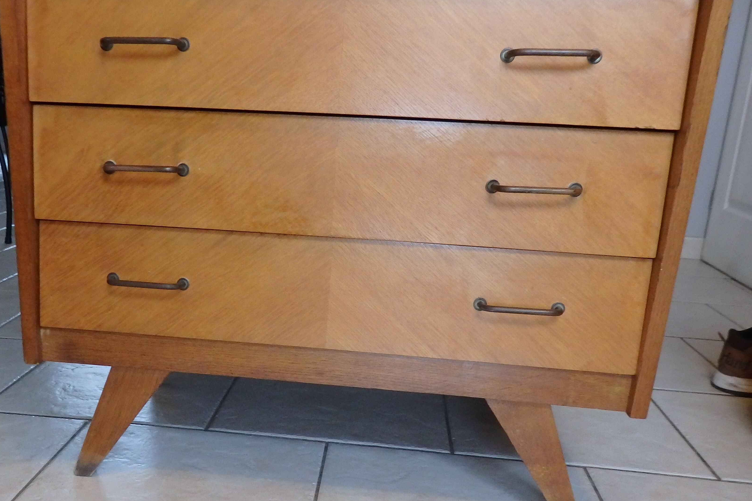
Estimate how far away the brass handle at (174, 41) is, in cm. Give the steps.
Endpoints: (99, 43), (190, 44)
Real span ≈ 11.1 cm
Span in pixels = √((190 - 99)² + (44 - 43)²) = 91 px
Focal length ≈ 780 px
Distance = focal length × real span / span in pixels = 780 × 11.1 / 91 = 95.1 cm
